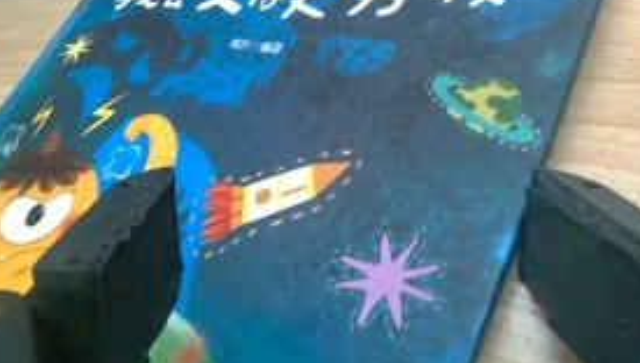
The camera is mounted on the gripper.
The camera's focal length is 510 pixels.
Looking at this photo, what's the depth of the point at (164, 89)? Give it in inches. No need to be exact.
=> ~7in
What's the length of the vector from the point at (454, 247) to the point at (157, 136)? Give it in inches. No need to be exact.
=> ~4in
Which is more close to camera, the point at (303, 70) or the point at (19, 159)?
=> the point at (303, 70)
How much farther off is the point at (157, 136) than the point at (454, 247)? Give it in inches. No need to be exact.
=> ~2in
Estimate the camera's range to the point at (229, 354). Give it in inches. No need to be exact.
=> ~4in
Tell me how far into the scene the point at (468, 252) sits, measured from the camera. Give it in inches. No need to be exact.
=> ~4in
The point at (229, 354) from the point at (164, 89), distance? Give it in inches. No need to be exact.
=> ~4in
